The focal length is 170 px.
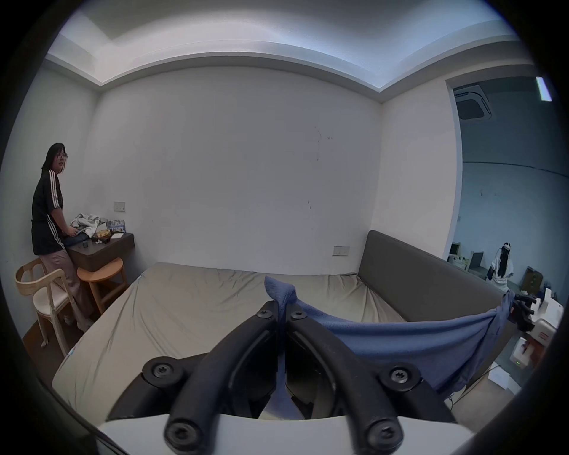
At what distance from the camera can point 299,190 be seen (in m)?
1.352

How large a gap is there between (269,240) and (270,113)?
3.517ft

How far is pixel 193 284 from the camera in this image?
1089 mm

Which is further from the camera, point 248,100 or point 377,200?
point 377,200

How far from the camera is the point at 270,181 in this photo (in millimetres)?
1295

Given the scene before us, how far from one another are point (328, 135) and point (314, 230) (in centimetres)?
84.5

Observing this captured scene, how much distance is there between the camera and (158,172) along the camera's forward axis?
110.7cm

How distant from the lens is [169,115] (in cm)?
100.1

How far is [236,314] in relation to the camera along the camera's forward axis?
2.950 feet

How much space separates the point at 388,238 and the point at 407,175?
54.6 cm

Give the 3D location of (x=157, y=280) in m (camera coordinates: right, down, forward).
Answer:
(-0.969, 0.398, 1.009)

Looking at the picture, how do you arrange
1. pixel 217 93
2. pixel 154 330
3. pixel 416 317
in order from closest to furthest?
pixel 154 330
pixel 416 317
pixel 217 93

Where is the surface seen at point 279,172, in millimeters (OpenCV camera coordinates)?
(-45, -446, 1289)

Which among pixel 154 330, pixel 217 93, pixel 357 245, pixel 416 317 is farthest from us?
pixel 357 245

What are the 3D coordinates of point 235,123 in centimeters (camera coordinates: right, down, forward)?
(-38.9, -83.0, 113.8)

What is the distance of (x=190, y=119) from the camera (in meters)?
1.054

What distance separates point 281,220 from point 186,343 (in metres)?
1.097

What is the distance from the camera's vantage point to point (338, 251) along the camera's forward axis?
154.1 centimetres

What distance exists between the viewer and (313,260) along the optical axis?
1516 mm

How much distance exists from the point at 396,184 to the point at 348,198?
1.523 feet

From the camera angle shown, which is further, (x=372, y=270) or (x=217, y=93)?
(x=372, y=270)

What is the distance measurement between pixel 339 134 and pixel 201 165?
3.904ft

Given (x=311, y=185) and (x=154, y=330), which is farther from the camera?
(x=311, y=185)
